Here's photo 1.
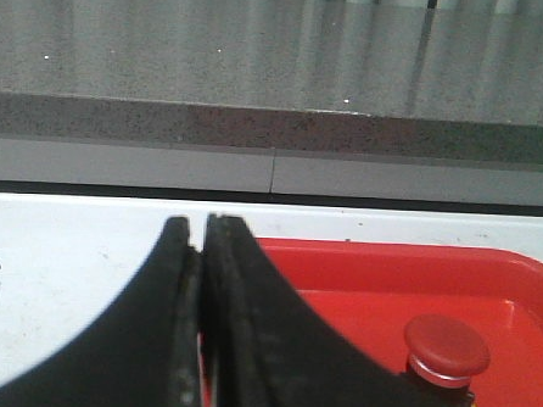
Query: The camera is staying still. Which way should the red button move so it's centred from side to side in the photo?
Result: left
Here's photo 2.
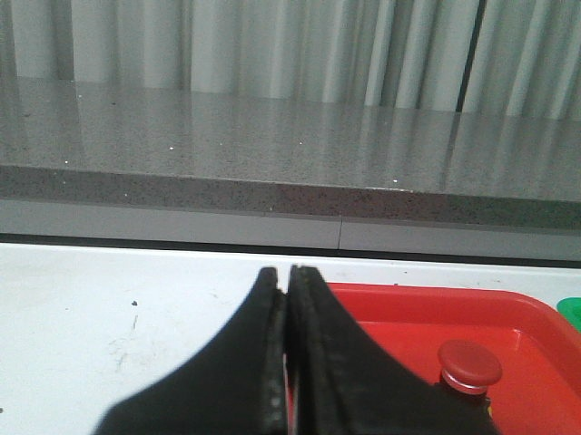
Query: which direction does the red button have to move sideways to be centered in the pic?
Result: left
